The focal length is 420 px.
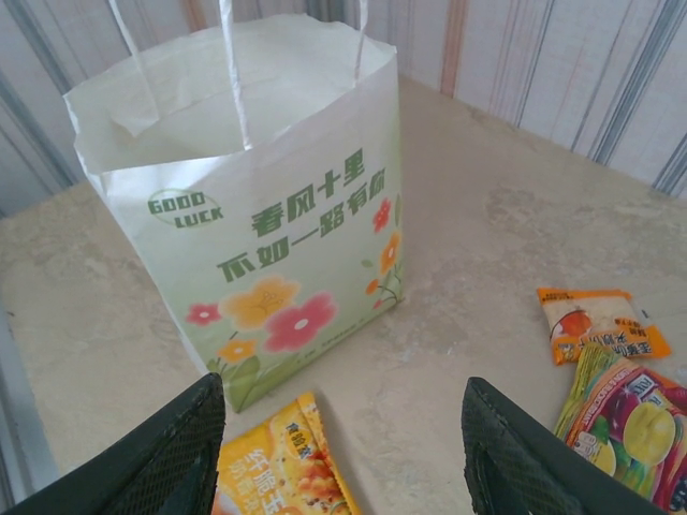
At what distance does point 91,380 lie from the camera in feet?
1.390

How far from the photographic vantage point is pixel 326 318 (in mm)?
354

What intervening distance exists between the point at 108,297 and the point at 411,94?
562 mm

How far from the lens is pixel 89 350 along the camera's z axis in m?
0.447

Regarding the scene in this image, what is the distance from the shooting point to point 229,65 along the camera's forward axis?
33.8 cm

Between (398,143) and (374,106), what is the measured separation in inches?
2.11

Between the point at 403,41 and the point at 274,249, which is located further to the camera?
the point at 403,41

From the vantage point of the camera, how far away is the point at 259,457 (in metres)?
0.344

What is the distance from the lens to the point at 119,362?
43.4cm

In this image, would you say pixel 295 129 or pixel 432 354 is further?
pixel 432 354

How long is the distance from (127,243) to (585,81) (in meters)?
0.622

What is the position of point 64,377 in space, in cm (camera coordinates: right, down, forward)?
(-28.2, 12.5, 42.8)

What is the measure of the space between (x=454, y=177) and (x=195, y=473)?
547 mm

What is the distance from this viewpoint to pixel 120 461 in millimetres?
61

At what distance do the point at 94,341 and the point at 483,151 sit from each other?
0.553 meters

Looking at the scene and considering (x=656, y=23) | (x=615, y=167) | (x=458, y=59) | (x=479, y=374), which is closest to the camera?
(x=479, y=374)

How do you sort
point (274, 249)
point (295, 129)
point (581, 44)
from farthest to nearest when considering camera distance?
point (581, 44) → point (274, 249) → point (295, 129)

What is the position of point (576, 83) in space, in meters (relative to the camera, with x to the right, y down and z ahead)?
(0.304, -0.221, 0.539)

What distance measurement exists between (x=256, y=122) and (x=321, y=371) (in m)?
0.243

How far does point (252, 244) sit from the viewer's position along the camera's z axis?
0.250m

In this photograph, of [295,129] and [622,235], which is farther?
[622,235]

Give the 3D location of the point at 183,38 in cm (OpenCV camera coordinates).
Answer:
(-12.1, -16.6, 32.2)

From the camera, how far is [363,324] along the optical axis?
0.417 m
